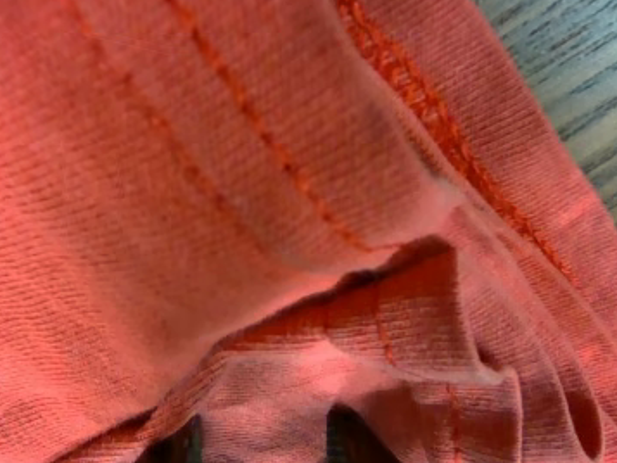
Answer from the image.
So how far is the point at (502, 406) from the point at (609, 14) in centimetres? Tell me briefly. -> About 5.3 centimetres.
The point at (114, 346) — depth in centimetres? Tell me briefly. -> About 7.3 centimetres from the camera.
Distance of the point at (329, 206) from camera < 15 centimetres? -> yes
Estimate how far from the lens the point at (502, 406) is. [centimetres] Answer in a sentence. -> I'd estimate 8.3 centimetres.
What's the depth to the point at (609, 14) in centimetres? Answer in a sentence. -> I'd estimate 6.2 centimetres.
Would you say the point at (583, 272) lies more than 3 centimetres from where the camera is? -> yes
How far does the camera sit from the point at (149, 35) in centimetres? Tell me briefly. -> Approximately 5.0 centimetres.
